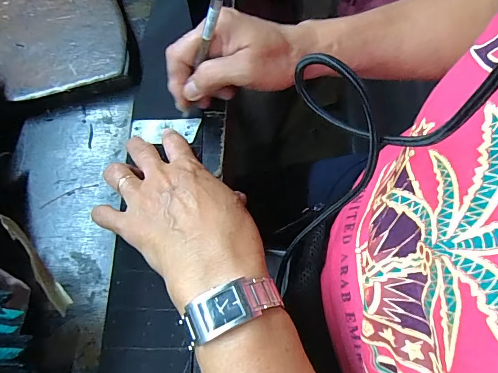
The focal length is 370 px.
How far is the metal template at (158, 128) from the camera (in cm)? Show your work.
Endpoints: (130, 132), (198, 130)
Actual size ≈ 6.1 cm
Size in the image = √((198 - 130)² + (132 - 130)²) = 68 px
Depth = focal length · actual size / size in the image = 370 · 6.1 / 68 = 33.2 cm
